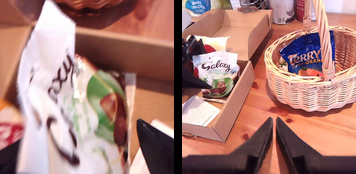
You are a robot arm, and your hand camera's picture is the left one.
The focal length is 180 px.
Judging by eye, the spot at pixel 116,71 is 21.1 cm from the camera.
Measured from the camera, the farther of the spot at pixel 73,15 and the spot at pixel 144,43 is the spot at pixel 73,15.
The scene depth at the spot at pixel 146,34 is 22.9 cm.
From the camera's viewpoint, the closer of the spot at pixel 52,48 and the spot at pixel 10,9 is the spot at pixel 52,48.
